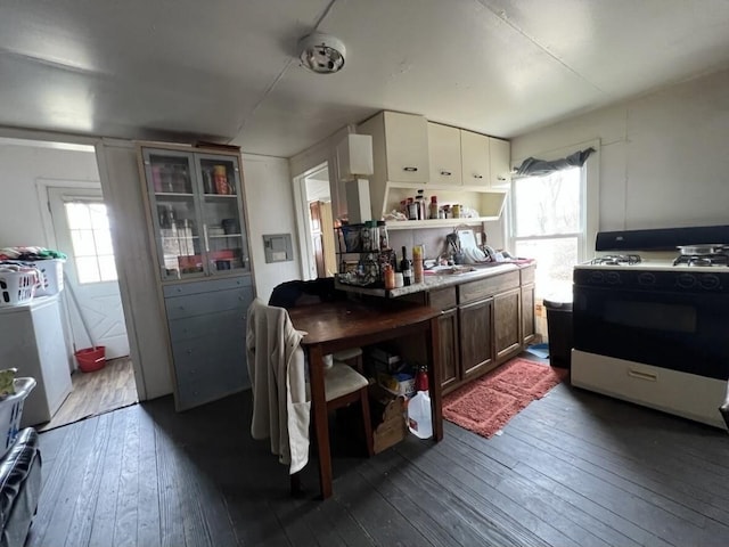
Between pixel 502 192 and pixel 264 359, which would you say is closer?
pixel 264 359

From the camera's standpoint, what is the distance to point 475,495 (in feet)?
4.79

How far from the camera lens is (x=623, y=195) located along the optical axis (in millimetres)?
2613

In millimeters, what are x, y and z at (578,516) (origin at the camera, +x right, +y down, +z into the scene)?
(925, 1053, 1312)

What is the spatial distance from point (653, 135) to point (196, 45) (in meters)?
3.23

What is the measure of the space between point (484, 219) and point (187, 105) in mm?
2787

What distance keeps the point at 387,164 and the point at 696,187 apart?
7.55 ft

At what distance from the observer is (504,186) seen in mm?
3320

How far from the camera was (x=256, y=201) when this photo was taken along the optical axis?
10.4ft

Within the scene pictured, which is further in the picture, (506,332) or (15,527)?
(506,332)

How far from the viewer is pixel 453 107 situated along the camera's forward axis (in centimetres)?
239

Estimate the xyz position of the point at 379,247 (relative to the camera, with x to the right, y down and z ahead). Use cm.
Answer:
(11, -18, 208)

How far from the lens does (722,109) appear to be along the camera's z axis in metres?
2.09

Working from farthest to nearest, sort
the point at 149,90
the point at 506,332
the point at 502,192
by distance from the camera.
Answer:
the point at 502,192
the point at 506,332
the point at 149,90

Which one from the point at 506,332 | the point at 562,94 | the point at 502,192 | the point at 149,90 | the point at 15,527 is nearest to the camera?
the point at 15,527

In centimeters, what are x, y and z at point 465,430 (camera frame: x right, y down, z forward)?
(65, 101, 195)

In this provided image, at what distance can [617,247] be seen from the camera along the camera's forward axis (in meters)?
2.62

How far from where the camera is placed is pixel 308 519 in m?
1.39

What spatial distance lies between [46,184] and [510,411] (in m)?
4.96

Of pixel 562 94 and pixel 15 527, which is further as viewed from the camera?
pixel 562 94

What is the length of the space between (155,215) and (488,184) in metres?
3.06

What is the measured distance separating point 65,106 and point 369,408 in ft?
8.75

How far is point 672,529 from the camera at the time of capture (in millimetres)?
1230
